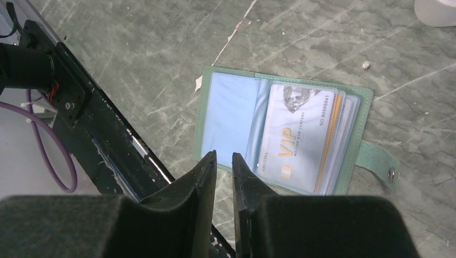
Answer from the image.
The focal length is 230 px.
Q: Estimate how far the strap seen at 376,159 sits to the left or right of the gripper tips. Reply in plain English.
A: The lateral move that lines the hand up with the strap seen at 376,159 is 12.1cm right.
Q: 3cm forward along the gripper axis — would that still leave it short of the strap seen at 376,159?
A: Nope
